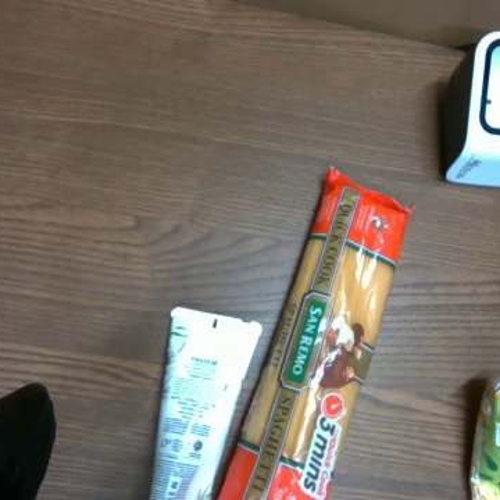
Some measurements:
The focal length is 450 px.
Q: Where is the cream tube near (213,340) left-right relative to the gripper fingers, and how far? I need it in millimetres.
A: Something like 59 millimetres to the left.
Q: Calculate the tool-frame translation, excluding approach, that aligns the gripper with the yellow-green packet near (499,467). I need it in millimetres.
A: The gripper should go 175 millimetres to the right and 246 millimetres down.
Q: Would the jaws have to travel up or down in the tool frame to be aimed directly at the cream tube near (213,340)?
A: For pointing at the cream tube near (213,340), the required vertical shift in the gripper frame is down.
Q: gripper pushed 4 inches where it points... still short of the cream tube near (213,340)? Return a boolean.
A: true
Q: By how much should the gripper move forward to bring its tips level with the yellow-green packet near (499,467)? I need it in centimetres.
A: 17.9 centimetres forward.
